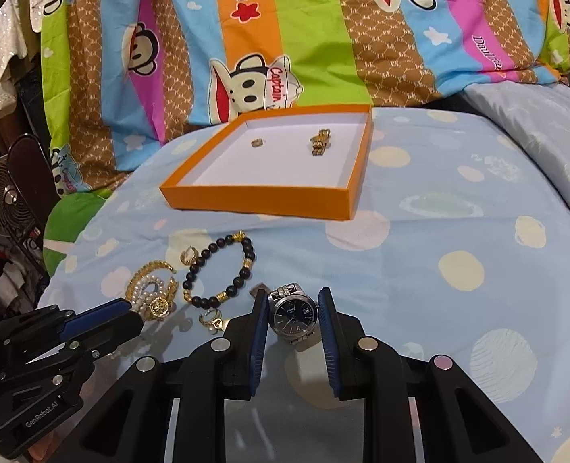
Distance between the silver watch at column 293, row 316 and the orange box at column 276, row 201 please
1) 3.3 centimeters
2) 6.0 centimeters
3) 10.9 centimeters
3
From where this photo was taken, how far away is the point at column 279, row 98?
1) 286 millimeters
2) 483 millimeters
2
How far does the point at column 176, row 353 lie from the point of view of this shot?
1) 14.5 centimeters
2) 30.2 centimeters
1
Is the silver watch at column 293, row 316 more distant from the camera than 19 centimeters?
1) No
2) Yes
1
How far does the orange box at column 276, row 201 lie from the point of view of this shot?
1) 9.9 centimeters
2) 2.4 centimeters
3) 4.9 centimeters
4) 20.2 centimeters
4
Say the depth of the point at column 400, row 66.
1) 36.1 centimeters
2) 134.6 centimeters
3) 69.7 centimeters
1
